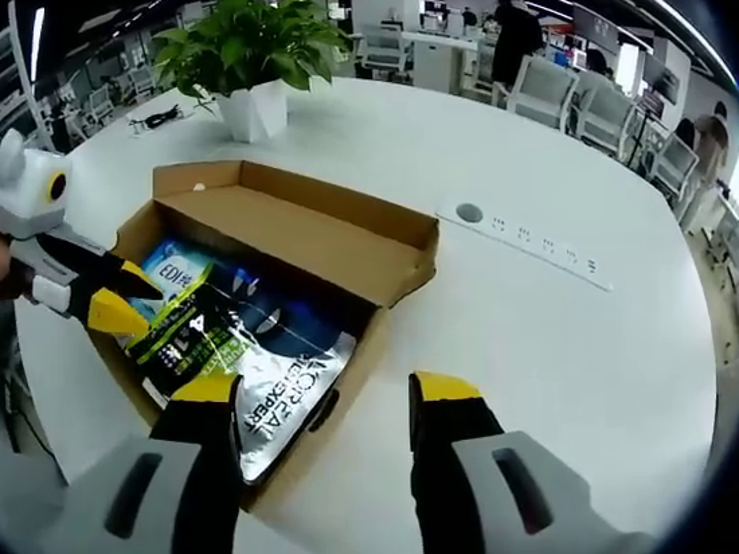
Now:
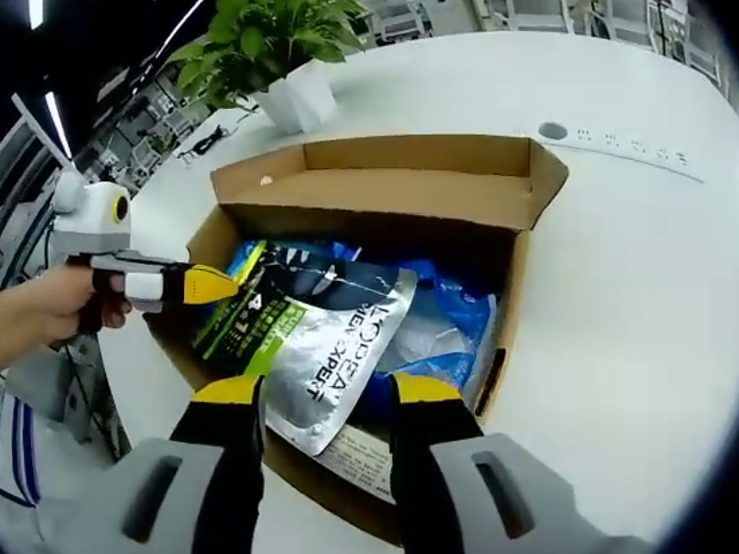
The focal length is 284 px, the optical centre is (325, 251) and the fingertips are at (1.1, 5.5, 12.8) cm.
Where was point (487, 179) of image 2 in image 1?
[387, 244]
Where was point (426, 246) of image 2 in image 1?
[310, 293]
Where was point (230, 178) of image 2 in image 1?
[168, 177]
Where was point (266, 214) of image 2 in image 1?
[190, 223]
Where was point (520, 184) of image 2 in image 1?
[413, 257]
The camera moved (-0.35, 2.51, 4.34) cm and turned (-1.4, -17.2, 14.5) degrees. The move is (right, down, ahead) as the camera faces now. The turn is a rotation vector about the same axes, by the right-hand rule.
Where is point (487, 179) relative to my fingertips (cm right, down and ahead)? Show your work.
In image 1: (387, 244)
Lens distortion: too large to triangulate
Depth by eye ~ 22.5 cm
Right of the camera ~ 14.9 cm
Down from the camera ~ -6.7 cm
From the fingertips = (right, down, depth) - fingertips = (14.9, -6.7, 22.5) - (1.1, 5.5, 12.8) = (13.8, -12.2, 9.7) cm
Would the fingertips close on that exact spot? no
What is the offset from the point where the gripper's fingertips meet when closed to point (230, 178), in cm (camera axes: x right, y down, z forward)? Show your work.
In image 1: (168, 177)
Lens distortion: too large to triangulate
Depth by eye ~ 31.2 cm
Right of the camera ~ -11.2 cm
Down from the camera ~ -8.7 cm
From the fingertips = (right, down, depth) - fingertips = (-11.2, -8.7, 31.2) - (1.1, 5.5, 12.8) = (-12.3, -14.2, 18.4) cm
Would the fingertips close on that exact spot? no
